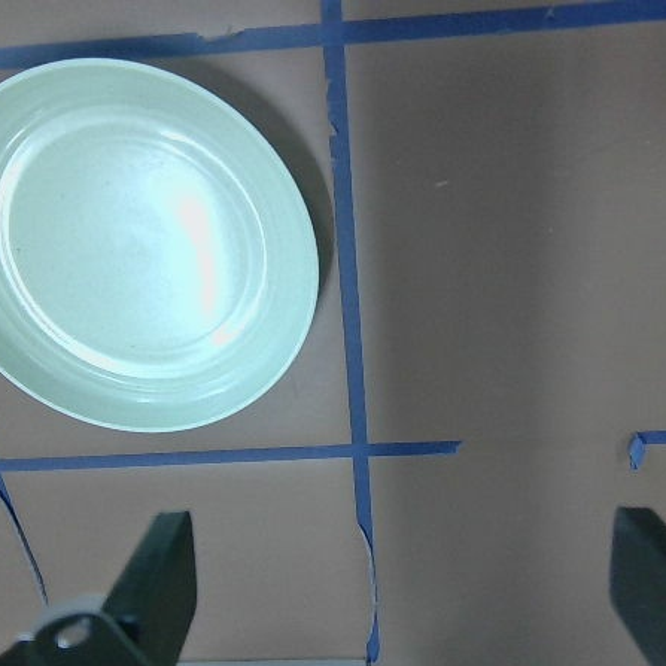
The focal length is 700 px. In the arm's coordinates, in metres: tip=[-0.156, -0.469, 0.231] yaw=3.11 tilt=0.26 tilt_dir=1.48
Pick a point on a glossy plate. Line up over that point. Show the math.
Glossy plate: at (122, 245)
Going straight down, the gripper lands at: (387, 234)
Gap right in the image ≈ -0.139 m
Gap up in the image ≈ -0.001 m
Image right, in the arm's axes = (cos(yaw), sin(yaw)) = (cos(3.11), sin(3.11)) = (-1.000, 0.032)
Image up, in the arm's axes = (-sin(yaw), cos(yaw)) = (-0.032, -1.000)
Move = gap right × image right + gap up × image up = -0.139 × (-1.000, 0.032) + (-0.001) × (-0.032, -1.000) = (0.139, -0.003) m
Goal = tip + move = (-0.156, -0.469) + (0.139, -0.003) = (-0.017, -0.472) m
Length of the move = √(0.139² + (-0.003)²) = 0.139 m
Lined up already (within 0.02 m)? 0.139 ≥ 0.02, so no
